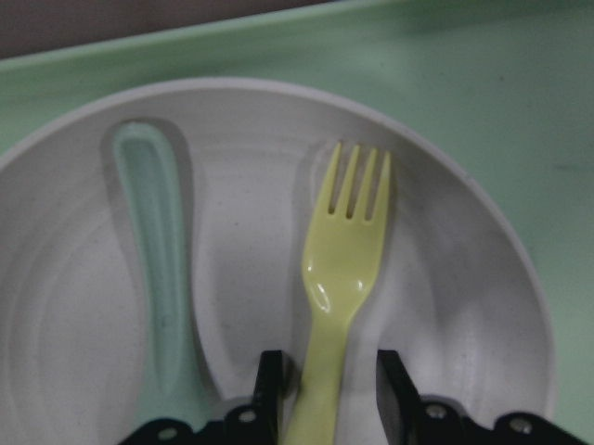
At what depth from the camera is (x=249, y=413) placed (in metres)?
0.113

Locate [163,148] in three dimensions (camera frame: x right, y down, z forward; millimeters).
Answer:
(-40, -22, 127)

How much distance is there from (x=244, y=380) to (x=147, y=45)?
0.115m

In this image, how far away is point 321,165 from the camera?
0.138m

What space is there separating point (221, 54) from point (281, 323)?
3.57 inches

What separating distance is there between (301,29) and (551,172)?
98 mm

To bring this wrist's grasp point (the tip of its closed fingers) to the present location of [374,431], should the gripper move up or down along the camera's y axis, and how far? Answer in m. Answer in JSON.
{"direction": "down", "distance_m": 0.020}

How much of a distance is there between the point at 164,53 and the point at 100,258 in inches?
2.70

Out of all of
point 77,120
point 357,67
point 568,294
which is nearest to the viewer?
point 77,120

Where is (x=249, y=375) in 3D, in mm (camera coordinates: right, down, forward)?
(-17, 54, 153)

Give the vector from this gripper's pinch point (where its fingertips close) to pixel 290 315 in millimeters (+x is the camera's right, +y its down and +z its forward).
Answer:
(-15, -26, -11)

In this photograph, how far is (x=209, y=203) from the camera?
14.1 cm

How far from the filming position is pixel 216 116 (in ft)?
0.411

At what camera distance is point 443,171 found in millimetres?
123

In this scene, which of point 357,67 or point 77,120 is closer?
point 77,120

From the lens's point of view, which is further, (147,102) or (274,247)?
(274,247)

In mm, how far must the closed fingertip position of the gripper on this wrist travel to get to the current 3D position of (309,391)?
16

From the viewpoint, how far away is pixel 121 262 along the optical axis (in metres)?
0.142

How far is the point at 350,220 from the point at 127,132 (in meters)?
0.071

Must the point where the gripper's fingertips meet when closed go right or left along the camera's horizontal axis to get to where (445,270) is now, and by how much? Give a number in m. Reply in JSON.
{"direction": "right", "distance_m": 0.037}

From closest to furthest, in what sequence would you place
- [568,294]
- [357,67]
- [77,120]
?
[77,120] < [357,67] < [568,294]

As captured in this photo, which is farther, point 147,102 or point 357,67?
point 357,67

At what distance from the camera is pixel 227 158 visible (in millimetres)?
137

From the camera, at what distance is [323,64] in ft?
0.447

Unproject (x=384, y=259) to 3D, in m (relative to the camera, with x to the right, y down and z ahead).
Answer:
(0.030, 0.012, 0.147)

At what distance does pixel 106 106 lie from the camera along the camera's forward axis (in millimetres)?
115

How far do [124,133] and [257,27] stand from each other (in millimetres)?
51
